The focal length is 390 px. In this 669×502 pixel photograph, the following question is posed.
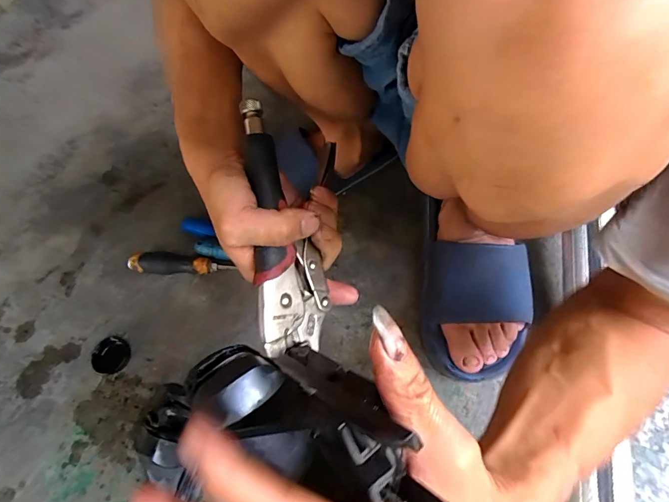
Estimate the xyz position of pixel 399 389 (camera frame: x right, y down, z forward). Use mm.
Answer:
(27, 58, 171)

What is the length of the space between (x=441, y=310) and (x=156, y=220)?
16.75 inches

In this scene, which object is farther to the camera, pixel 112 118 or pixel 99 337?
pixel 112 118

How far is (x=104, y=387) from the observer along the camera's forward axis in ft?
1.56

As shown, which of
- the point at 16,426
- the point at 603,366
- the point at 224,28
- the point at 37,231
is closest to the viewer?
the point at 224,28

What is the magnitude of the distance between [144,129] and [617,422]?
2.471 ft

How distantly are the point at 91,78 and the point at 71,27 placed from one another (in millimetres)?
197

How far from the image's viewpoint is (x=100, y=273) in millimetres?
549

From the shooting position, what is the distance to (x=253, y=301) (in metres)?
0.52

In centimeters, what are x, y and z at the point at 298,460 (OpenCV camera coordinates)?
(-1.9, 10.5, 20.0)

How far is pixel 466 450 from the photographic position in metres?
0.17

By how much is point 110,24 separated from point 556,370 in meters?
1.03

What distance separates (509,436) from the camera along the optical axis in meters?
0.24

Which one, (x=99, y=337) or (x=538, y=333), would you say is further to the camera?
(x=99, y=337)

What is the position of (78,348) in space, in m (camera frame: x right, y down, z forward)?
(-0.339, 0.128, 0.500)

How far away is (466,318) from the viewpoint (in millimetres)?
471

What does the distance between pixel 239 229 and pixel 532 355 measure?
23.9cm

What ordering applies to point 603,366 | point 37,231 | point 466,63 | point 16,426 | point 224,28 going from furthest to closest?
1. point 37,231
2. point 16,426
3. point 603,366
4. point 224,28
5. point 466,63

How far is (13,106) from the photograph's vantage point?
0.70 m

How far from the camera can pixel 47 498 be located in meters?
0.42

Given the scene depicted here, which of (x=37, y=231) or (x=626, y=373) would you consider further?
(x=37, y=231)

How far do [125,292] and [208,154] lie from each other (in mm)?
334

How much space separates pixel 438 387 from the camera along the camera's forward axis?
477 millimetres
